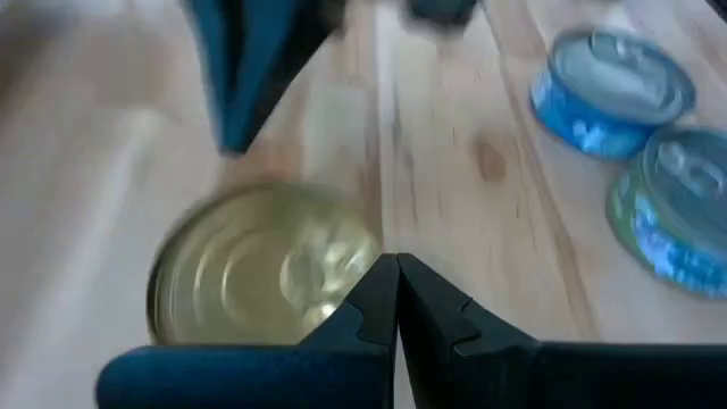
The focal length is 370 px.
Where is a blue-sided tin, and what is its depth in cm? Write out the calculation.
Location: (615, 91)
Edges: (547, 61), (667, 123)
Size in the image = sqrt((667 - 547)**2 + (123 - 61)**2) = 135 px
Real size ~ 7.4 cm
Depth = focal length * real size / size in the image = 370 * 7.4 / 135 = 20.3 cm
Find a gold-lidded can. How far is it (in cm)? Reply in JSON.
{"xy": [266, 257], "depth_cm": 16.0}
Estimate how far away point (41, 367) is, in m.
0.139
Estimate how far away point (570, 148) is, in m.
0.227
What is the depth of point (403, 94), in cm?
23.9
